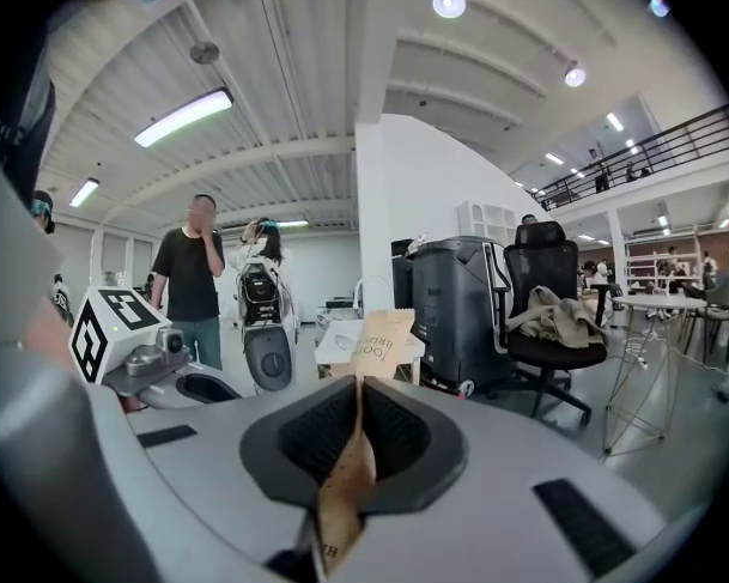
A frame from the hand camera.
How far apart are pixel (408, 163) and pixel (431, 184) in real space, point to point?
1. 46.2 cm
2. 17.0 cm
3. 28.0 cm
1

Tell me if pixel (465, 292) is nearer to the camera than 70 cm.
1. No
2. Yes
1

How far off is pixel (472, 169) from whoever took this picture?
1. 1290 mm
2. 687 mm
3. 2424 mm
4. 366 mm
3

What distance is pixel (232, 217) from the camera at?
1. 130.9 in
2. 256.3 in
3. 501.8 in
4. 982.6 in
1

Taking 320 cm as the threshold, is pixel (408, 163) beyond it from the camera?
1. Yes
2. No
2

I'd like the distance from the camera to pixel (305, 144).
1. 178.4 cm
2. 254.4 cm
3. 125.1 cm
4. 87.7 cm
1

